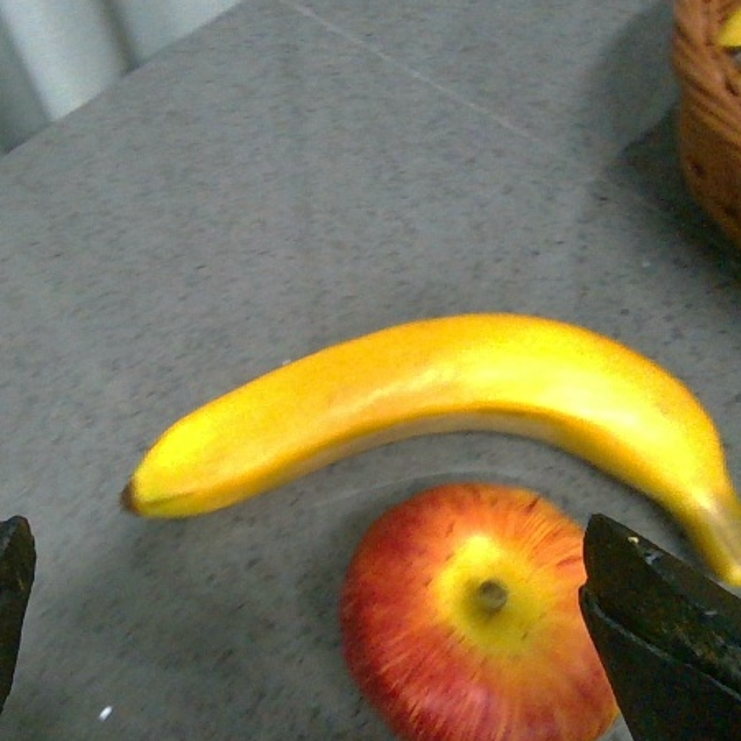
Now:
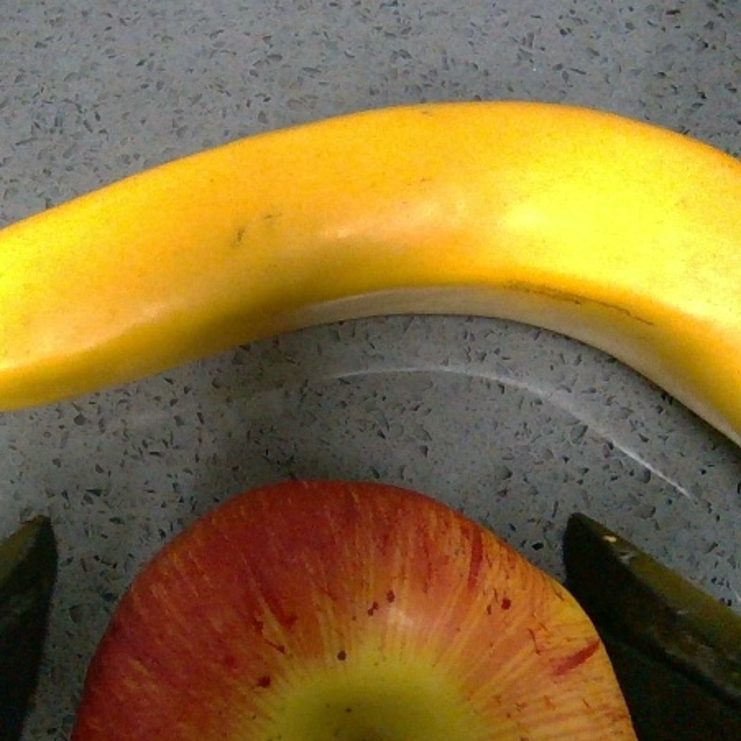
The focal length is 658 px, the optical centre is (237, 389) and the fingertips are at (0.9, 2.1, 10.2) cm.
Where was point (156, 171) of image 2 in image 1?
[280, 370]
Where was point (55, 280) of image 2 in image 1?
[231, 432]
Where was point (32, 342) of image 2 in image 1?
[222, 468]
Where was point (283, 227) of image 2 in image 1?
[354, 392]
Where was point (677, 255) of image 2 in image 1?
[568, 386]
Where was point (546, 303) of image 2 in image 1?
[505, 418]
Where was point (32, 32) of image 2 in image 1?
[177, 291]
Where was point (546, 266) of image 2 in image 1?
[499, 398]
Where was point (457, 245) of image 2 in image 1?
[448, 391]
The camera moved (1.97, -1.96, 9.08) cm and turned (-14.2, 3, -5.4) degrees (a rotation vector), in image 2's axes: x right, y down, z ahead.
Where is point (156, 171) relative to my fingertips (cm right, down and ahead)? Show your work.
Match in image 1: (280, 370)
Lens distortion: small
With the camera's turn undone = (280, 370) rotated by (14.2, -3, 5.4) degrees = (256, 205)
Parallax in x = 256 − 156 = 100 px
Pixels from centre = 256 − 237 = 19 px
Depth = (focal length × move right − pixels from centre × move ahead) / parallax = (658 × 1.97 − 19 × 9.08) / 100 = (1296.26 − 172.52) / 100 = 1123.74 / 100 = 11.2 cm
Right of the camera = (x − centre x) × depth / focal length = (156 − 237) × 11.2 / 658 = -1.4 cm
Down from the camera = (y − centre y) × depth / focal length = (171 − 389) × 11.2 / 658 = -3.7 cm
From the fingertips = (right, down, depth) − fingertips = (-1.4, -3.7, 11.2) − (0.9, 2.1, 10.2) = (-2.3, -5.8, 1.0) cm
If I closed now, would that point be between the fingertips? no
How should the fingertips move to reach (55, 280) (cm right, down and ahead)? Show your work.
Match in image 1: (231, 432)
Lens distortion: small
With the camera's turn undone = (231, 432) rotated by (14.2, -3, 5.4) degrees = (200, 265)
Parallax in x = 200 − 55 = 145 px
Pixels from centre = 200 − 237 = -37 px
Depth = (focal length × move right − pixels from centre × move ahead) / parallax = (658 × 1.97 − (-37) × 9.08) / 145 = (1296.26 − (-335.96)) / 145 = 1632.22 / 145 = 11.3 cm
Right of the camera = (x − centre x) × depth / focal length = (55 − 237) × 11.3 / 658 = -3.1 cm
Down from the camera = (y − centre y) × depth / focal length = (280 − 389) × 11.3 / 658 = -1.9 cm
From the fingertips = (right, down, depth) − fingertips = (-3.1, -1.9, 11.3) − (0.9, 2.1, 10.2) = (-4.0, -4.0, 1.1) cm
If I closed now, would that point be between the fingertips? no
